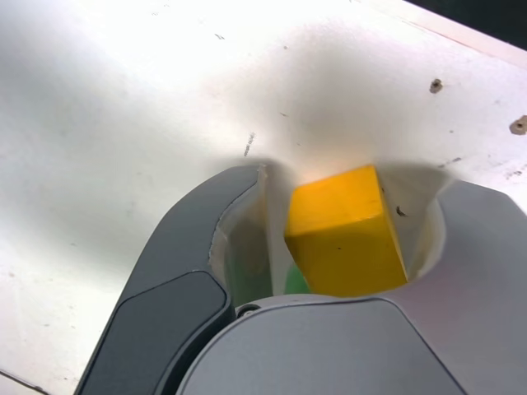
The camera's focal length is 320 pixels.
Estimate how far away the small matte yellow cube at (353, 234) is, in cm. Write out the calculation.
Actual size: about 4.2 cm
Opposite edges: (291, 254), (390, 223)
Size in pixels = sqrt((390 - 291)^2 + (254 - 223)^2) = 104 px
Distance from the camera = focal length * actual size / size in pixels = 320 * 4.2 / 104 = 12.9 cm
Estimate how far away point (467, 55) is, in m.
0.118
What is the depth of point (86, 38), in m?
0.141
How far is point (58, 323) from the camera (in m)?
0.283
